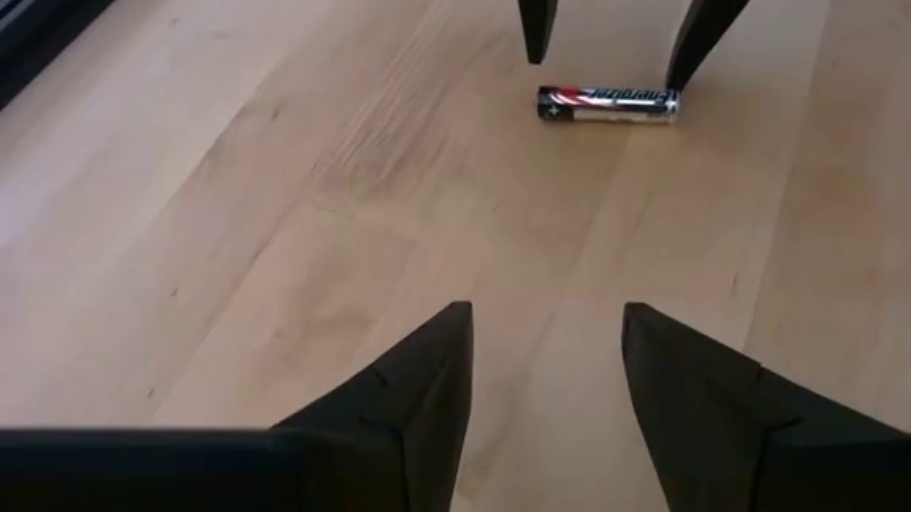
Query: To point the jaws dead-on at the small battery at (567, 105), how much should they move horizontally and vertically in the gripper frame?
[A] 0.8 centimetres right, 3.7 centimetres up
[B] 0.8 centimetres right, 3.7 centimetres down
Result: [A] 0.8 centimetres right, 3.7 centimetres up
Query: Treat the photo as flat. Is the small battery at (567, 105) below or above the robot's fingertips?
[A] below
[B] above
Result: [B] above
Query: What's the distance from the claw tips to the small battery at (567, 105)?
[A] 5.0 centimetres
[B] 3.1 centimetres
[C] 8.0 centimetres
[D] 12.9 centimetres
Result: [C] 8.0 centimetres
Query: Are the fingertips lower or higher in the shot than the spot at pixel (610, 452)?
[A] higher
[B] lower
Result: [A] higher
